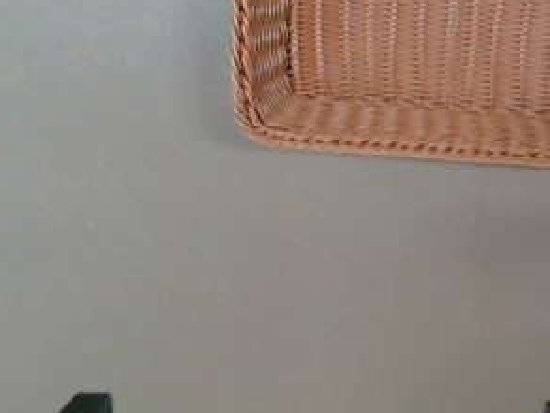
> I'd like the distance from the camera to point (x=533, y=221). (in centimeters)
It's roughly 62.0 cm from the lens.
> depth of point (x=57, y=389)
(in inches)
I'd say 28.9 in.
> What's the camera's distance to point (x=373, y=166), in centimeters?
Roughly 63.4 cm.
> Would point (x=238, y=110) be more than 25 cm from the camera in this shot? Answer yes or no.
Yes.
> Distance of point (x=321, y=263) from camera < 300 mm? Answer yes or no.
No.
